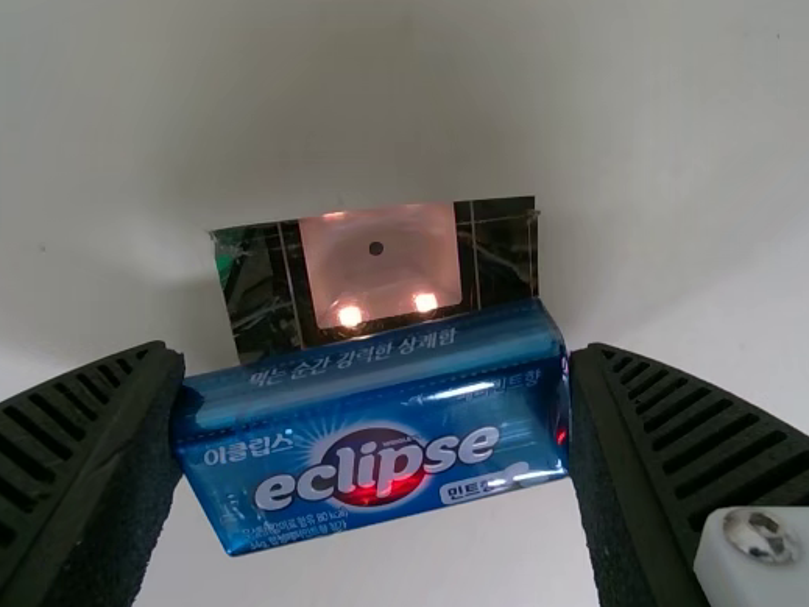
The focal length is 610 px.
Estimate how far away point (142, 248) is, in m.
0.123
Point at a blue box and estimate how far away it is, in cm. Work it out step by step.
Location: (424, 417)
Edge pixels: (355, 340), (396, 516)
Span in pixels = sqrt((396 - 355)^2 + (516 - 340)^2) = 181 px
Actual span ≈ 3.6 cm
Depth = focal length * actual span / span in pixels = 610 * 3.6 / 181 = 12.1 cm
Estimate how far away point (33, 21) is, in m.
0.106
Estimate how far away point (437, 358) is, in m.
0.115
